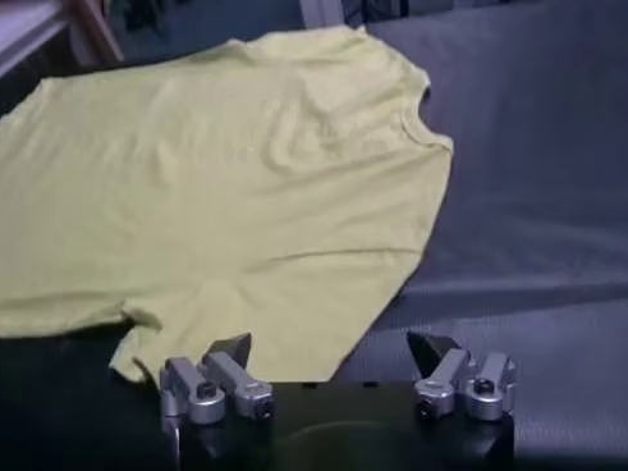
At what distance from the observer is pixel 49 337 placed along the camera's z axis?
11.71 inches

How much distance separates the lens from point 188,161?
432 millimetres

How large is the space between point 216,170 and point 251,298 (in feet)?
0.563

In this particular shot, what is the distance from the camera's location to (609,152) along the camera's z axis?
366 mm

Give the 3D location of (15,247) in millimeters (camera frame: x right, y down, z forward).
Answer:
(-263, 11, 367)

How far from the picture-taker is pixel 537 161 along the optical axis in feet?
1.210

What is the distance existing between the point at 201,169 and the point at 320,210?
14.4 cm

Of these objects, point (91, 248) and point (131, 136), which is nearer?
point (91, 248)

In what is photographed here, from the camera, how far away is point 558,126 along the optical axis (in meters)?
0.404

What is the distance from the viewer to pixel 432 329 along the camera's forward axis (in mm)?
262

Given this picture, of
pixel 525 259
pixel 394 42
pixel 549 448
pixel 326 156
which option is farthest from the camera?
pixel 394 42

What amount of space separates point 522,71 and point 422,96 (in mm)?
127

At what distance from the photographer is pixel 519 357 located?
0.242 meters

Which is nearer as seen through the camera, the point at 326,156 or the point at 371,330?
the point at 371,330

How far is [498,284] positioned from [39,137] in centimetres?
54.3

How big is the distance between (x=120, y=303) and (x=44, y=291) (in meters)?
0.075

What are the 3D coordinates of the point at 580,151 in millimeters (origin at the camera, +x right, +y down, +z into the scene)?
(234, -74, 372)

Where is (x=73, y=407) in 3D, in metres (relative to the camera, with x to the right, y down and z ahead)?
(-0.149, 0.107, 0.256)

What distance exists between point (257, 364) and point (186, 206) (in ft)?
0.591

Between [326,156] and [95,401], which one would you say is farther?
[326,156]

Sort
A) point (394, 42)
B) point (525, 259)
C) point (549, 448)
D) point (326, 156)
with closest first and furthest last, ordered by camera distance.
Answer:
1. point (549, 448)
2. point (525, 259)
3. point (326, 156)
4. point (394, 42)

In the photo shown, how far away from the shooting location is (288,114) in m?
0.479

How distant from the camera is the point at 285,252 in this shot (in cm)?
31.9
